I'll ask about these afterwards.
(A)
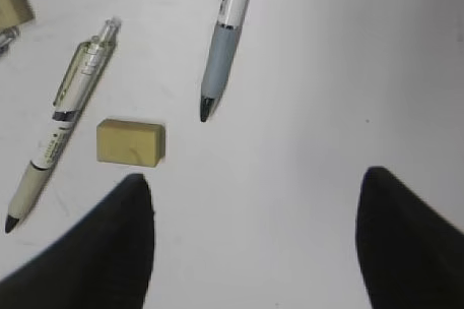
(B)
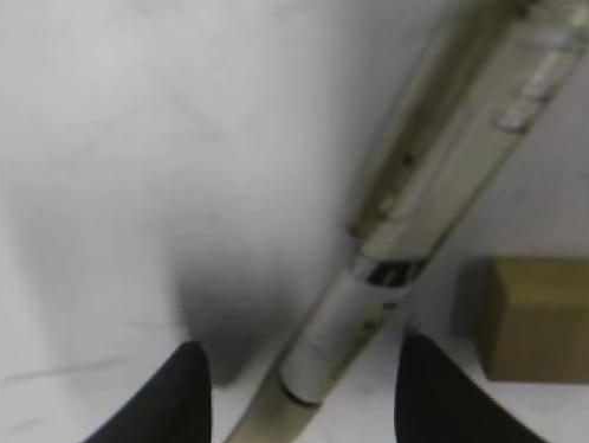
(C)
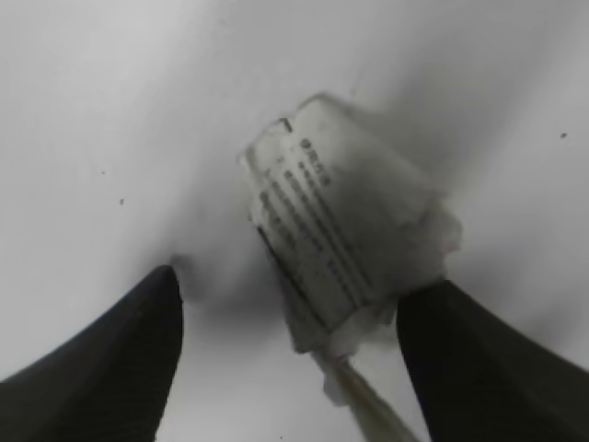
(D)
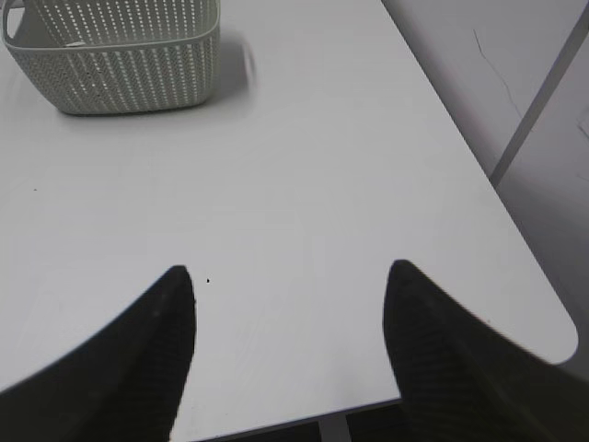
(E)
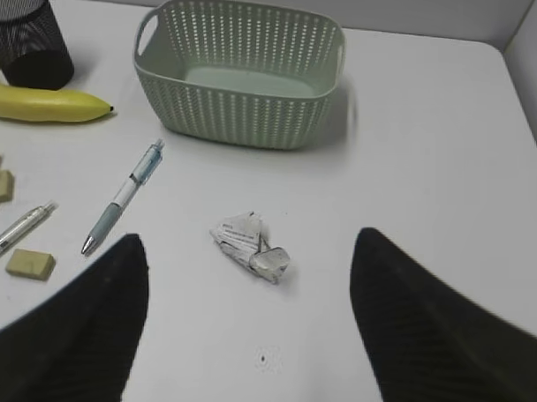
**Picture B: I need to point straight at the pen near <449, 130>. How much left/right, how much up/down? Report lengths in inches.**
0.9 to the right, then 2.2 up

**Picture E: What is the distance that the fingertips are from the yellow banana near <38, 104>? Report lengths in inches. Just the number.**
16.8

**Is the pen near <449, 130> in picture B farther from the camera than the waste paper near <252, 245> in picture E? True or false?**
false

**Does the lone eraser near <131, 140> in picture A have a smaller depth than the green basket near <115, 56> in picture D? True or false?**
true

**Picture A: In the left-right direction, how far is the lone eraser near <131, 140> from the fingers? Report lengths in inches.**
2.5 to the left

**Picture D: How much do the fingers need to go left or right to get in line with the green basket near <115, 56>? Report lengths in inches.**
6.2 to the left

